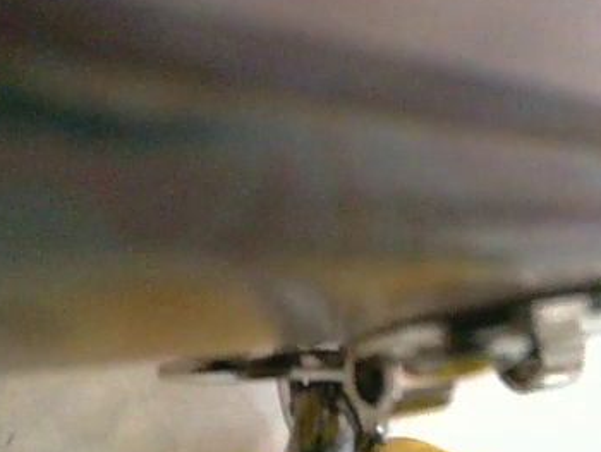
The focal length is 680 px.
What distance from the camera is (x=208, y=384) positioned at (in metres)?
0.100

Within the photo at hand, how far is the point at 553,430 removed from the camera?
14.2cm

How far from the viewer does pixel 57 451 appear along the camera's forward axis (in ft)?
0.285

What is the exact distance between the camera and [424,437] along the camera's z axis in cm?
12.1

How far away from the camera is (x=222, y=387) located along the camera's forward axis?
0.332ft

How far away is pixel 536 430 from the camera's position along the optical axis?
0.138 metres

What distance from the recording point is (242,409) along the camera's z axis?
102 mm

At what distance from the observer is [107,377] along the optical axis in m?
0.092

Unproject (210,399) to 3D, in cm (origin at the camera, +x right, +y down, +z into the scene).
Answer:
(-1.3, 2.6, 10.0)
